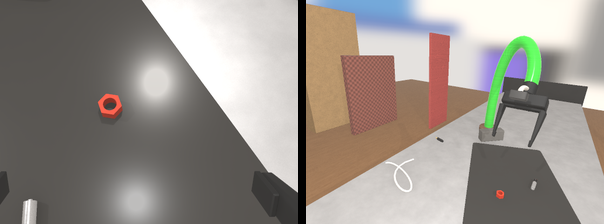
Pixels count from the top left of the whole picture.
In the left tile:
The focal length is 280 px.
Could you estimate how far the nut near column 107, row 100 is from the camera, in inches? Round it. Maybe 10 in.
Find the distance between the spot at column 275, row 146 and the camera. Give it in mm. Roughly 252 mm.
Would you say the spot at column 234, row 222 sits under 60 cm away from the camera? yes
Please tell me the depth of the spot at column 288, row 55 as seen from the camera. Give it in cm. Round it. Looks like 29 cm.
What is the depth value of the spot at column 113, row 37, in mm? Around 294 mm.
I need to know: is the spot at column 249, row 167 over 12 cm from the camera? yes
